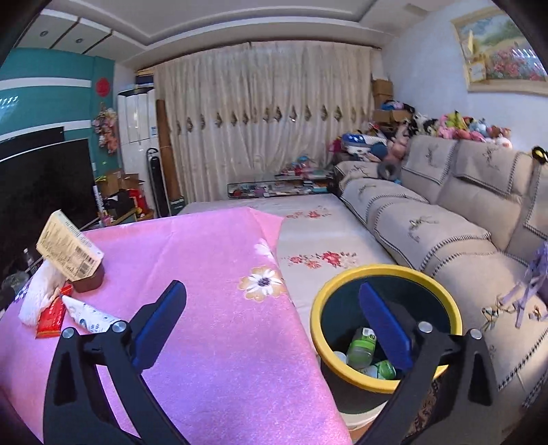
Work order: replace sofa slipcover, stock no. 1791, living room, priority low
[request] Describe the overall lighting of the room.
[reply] bright and fairly even
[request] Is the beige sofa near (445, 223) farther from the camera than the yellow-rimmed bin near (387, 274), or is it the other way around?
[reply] The beige sofa
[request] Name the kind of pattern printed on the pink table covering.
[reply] flowers
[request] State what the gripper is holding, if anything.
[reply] nothing, it is empty
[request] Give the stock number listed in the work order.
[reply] 1791
